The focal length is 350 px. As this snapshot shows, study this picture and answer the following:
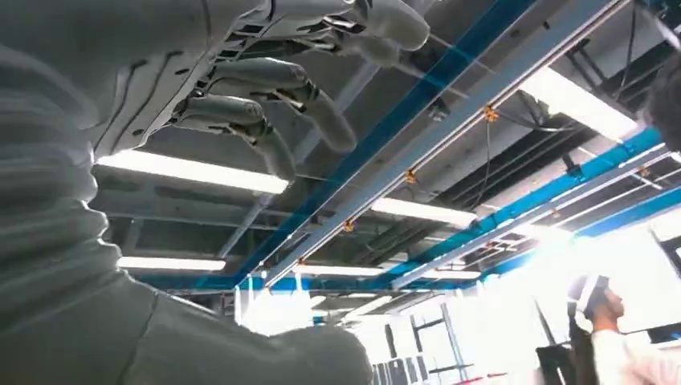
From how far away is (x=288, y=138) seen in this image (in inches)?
107.44
